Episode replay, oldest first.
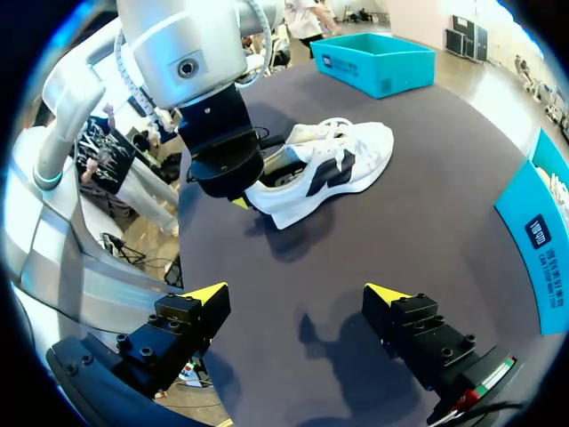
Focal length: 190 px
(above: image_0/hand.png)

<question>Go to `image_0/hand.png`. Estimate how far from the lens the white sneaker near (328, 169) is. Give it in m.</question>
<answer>~0.270 m</answer>
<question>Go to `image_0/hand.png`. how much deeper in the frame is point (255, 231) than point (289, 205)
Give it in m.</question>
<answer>~0.050 m</answer>
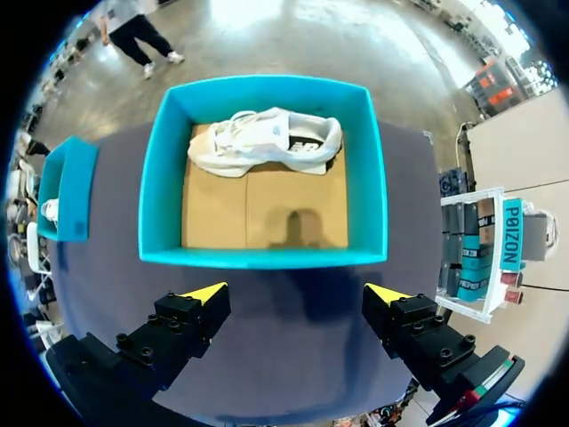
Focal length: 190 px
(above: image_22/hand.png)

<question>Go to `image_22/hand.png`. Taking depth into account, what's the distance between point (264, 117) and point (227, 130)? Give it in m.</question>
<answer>~0.064 m</answer>
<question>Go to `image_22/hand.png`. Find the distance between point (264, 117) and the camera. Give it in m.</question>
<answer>~0.272 m</answer>
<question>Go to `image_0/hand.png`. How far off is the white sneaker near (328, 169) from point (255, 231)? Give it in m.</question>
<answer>~0.173 m</answer>
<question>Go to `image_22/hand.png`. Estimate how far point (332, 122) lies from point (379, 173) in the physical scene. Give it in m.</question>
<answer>~0.109 m</answer>
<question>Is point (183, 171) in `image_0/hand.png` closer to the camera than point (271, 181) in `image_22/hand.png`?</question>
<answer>No</answer>
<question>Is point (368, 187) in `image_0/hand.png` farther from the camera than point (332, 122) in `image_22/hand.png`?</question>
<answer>Yes</answer>
